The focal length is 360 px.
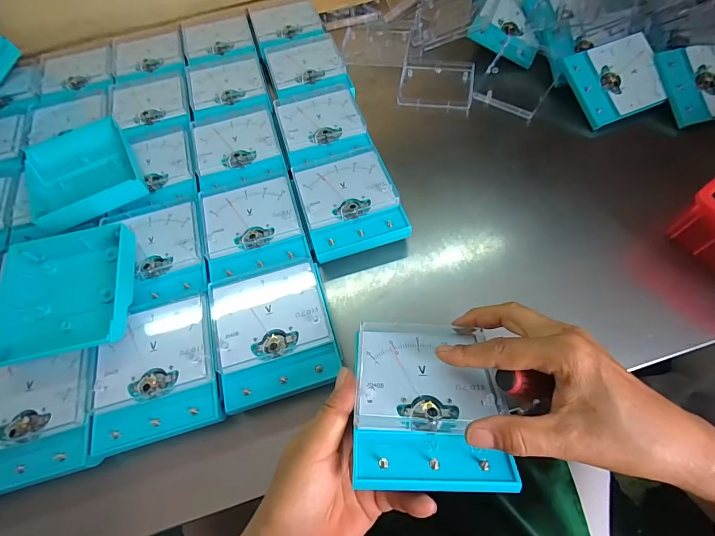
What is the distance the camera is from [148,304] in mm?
335

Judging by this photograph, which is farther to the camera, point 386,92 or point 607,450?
point 386,92

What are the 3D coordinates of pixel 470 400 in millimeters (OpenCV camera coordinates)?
(77, 90, 242)

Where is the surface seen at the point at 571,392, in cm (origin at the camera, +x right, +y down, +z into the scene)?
(12.1, 7.0, 20.0)

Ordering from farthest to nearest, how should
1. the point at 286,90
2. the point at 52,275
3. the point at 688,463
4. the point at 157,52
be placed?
the point at 157,52 → the point at 286,90 → the point at 52,275 → the point at 688,463

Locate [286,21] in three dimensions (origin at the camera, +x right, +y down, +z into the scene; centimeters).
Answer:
(-10.5, -36.3, 52.6)

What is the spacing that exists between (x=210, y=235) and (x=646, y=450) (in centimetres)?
36.9

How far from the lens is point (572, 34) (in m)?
0.47

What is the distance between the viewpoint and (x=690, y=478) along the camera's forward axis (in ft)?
0.60

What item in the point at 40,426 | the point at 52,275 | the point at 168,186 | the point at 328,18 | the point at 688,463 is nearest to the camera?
the point at 688,463

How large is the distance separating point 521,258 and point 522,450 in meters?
0.21

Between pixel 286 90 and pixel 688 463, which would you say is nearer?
pixel 688 463

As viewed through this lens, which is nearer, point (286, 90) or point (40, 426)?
point (40, 426)

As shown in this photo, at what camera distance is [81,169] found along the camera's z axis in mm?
400

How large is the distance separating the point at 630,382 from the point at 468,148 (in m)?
0.32

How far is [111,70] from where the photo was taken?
50.0cm

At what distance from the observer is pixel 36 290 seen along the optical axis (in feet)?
1.07

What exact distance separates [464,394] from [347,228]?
7.42 inches

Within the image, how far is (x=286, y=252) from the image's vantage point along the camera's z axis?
34.7cm

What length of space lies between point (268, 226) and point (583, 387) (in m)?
0.29

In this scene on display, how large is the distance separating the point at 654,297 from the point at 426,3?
19.99 inches

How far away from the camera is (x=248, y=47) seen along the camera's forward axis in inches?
20.05

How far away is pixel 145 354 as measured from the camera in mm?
304
